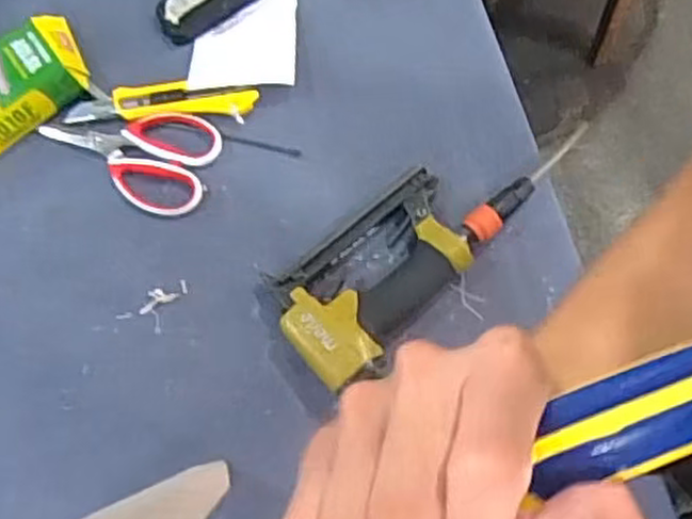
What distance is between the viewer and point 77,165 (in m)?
0.783

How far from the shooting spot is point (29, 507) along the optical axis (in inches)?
27.10

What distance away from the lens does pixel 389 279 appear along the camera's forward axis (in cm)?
70.0

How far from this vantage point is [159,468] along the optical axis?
27.46 inches

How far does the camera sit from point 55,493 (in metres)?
0.691

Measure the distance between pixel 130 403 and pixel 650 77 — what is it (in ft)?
4.401

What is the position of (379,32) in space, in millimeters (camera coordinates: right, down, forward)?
(36, -236, 820)

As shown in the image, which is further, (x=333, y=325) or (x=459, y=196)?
(x=459, y=196)

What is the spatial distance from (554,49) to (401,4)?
93.8 cm

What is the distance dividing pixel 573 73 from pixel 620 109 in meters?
0.124

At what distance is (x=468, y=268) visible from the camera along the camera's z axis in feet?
2.304

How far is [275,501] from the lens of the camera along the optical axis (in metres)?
0.670

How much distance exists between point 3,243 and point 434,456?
2.145 ft

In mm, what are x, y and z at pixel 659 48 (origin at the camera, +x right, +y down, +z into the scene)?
(674, -453, 1651)

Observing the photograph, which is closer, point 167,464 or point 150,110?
point 167,464

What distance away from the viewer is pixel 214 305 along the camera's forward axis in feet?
2.400

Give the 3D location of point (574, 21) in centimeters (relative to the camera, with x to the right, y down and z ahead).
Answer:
(49.0, -50.9, 165.9)

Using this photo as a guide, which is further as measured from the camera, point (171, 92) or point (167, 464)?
point (171, 92)

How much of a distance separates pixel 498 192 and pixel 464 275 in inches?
3.48

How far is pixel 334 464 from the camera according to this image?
0.234 metres

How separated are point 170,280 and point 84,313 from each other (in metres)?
0.080
